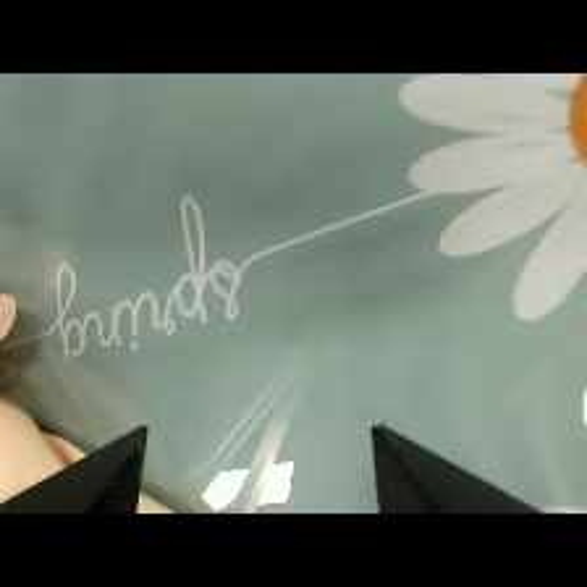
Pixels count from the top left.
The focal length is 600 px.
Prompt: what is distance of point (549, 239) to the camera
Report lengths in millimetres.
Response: About 159 millimetres.

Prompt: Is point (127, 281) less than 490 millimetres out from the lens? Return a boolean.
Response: True

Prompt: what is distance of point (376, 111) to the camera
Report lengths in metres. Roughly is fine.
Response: About 0.17 metres.

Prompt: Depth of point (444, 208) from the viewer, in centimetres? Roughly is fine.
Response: About 17 centimetres.

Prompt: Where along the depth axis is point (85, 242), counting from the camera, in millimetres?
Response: About 229 millimetres.

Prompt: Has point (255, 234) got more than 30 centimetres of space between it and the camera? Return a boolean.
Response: False

